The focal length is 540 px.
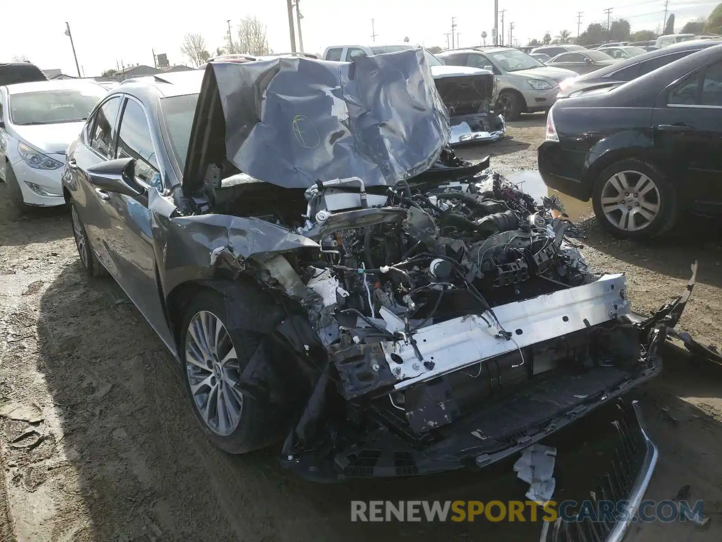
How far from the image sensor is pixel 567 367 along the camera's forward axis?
111 inches

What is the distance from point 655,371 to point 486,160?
2.02 meters

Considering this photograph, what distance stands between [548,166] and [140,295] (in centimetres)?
464

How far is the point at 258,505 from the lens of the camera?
2.59 metres

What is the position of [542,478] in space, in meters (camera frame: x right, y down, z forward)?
(0.84, 0.96, 2.52)

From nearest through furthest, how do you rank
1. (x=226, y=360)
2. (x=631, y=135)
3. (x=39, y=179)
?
1. (x=226, y=360)
2. (x=631, y=135)
3. (x=39, y=179)

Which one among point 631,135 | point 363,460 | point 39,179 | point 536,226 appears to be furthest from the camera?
point 39,179

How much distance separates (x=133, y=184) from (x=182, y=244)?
34.9 inches

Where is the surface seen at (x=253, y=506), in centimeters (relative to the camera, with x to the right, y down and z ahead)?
(-51, 112, 259)

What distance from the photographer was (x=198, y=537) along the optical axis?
2.44 metres

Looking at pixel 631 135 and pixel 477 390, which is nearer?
pixel 477 390

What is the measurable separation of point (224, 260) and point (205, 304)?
15.2 inches

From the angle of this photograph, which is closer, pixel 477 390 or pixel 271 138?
pixel 477 390

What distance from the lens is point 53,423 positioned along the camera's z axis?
332 cm

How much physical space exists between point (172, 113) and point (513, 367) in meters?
2.61

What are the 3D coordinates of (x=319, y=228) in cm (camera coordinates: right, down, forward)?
(-20, -21, 264)

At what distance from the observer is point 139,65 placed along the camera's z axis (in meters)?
56.8

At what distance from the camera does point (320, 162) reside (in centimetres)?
325

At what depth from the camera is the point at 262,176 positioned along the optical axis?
3057mm

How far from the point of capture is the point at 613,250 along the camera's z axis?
545cm

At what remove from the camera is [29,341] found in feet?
14.4

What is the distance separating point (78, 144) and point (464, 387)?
4.37 m
